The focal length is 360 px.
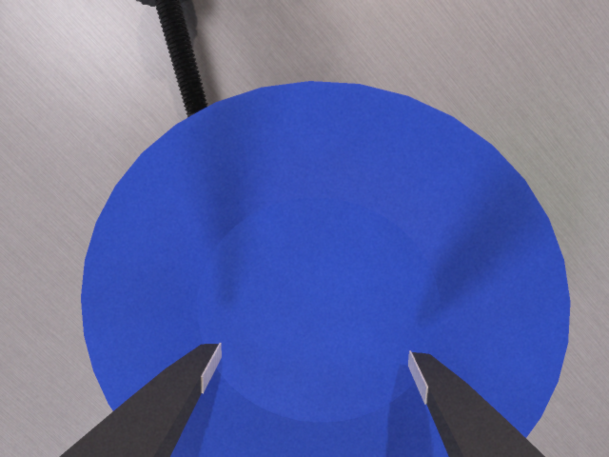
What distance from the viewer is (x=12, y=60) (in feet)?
0.419

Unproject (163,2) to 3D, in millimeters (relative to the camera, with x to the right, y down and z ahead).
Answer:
(-43, -69, 108)

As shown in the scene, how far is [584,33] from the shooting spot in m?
0.114

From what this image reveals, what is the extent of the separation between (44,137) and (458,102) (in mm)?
150

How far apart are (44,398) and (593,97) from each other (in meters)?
0.247

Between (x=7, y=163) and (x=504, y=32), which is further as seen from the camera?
(x=7, y=163)

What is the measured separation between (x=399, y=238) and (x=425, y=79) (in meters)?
0.055

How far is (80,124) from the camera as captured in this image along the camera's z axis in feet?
0.430

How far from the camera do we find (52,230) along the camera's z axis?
5.56 inches

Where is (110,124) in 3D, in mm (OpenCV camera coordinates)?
(-71, -38, 130)

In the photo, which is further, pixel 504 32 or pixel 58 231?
pixel 58 231

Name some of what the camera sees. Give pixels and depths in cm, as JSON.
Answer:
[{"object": "plate", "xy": [325, 273], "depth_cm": 13.3}, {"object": "bolt", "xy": [181, 53], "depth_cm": 11.1}]

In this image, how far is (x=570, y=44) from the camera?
0.377 feet

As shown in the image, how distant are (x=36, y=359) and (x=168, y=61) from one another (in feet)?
0.453

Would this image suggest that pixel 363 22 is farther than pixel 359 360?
No

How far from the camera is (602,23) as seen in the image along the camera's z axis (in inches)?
4.45

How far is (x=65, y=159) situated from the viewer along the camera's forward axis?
13.5 cm

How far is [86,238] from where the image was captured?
141mm
